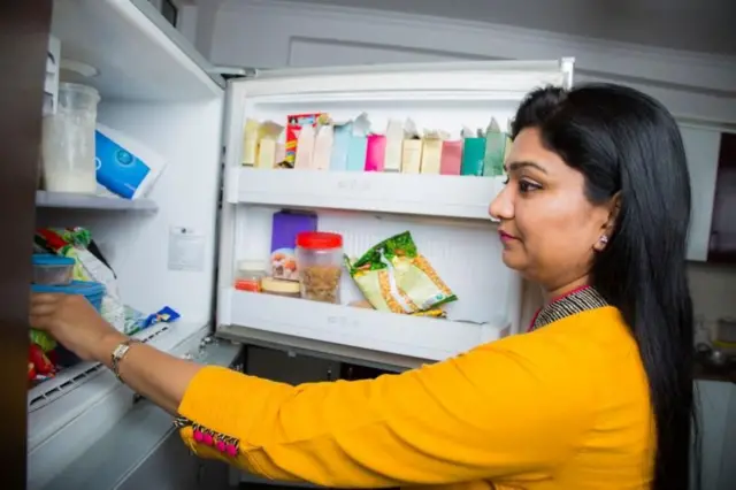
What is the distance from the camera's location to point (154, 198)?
1.22 m

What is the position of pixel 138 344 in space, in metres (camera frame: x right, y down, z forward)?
(-0.35, 0.15, 0.67)

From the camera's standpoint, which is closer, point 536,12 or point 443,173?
point 443,173

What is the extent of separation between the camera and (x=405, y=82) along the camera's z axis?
1014mm

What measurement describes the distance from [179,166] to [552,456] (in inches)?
43.9

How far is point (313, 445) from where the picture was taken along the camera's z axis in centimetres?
54

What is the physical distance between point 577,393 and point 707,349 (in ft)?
7.24

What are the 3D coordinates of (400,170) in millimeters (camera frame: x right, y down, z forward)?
(78, -176, 1031)

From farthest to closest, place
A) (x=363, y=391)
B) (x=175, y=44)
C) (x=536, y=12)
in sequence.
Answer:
(x=536, y=12), (x=175, y=44), (x=363, y=391)

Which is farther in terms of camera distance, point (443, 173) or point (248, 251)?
point (248, 251)

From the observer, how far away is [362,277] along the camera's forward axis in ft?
3.54

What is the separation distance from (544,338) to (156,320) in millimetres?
1001

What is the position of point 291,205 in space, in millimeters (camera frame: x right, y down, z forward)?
(-189, -98, 1077)

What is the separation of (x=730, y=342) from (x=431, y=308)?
206cm

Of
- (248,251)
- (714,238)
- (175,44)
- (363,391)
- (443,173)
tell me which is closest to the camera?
(363,391)

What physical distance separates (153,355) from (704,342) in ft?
8.48

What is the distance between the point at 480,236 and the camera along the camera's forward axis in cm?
108

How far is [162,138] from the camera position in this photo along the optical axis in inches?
47.4

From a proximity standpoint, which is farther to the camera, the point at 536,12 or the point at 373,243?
the point at 536,12

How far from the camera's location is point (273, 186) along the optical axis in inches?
42.8

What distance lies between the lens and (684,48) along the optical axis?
190 cm

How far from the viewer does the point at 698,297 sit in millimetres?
2289

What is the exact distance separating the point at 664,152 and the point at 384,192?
0.55m
